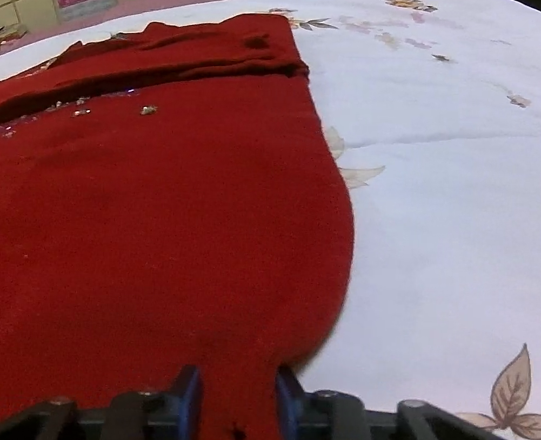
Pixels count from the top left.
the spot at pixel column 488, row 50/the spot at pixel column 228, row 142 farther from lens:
the spot at pixel column 488, row 50
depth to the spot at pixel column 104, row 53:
0.413 metres
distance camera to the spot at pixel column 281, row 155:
0.254 metres
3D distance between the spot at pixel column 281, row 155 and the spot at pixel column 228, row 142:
0.041 metres
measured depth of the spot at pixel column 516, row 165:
0.264 metres
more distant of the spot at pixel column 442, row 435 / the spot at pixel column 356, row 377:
the spot at pixel column 356, row 377
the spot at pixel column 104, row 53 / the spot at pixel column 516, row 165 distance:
0.432 metres
